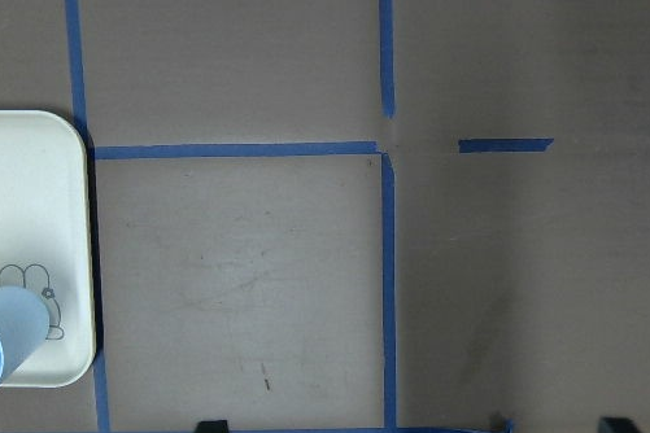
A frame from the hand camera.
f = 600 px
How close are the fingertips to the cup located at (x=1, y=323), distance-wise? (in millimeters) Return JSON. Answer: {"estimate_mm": 378}
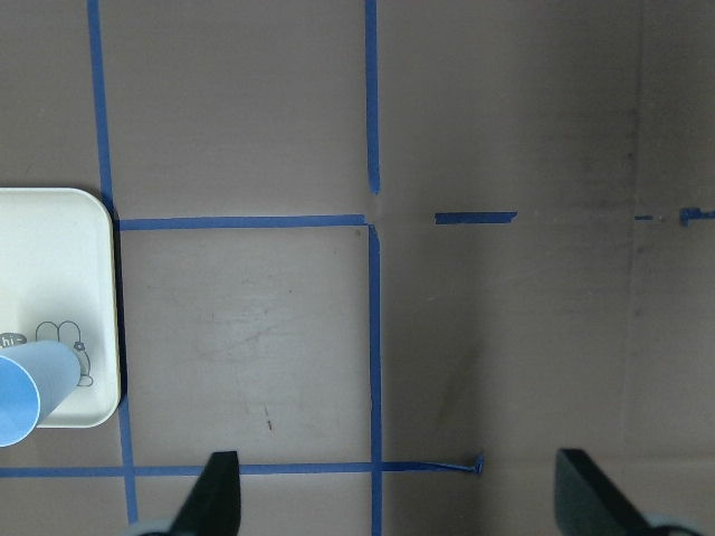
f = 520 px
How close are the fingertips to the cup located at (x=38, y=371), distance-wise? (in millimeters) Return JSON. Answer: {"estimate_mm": 376}
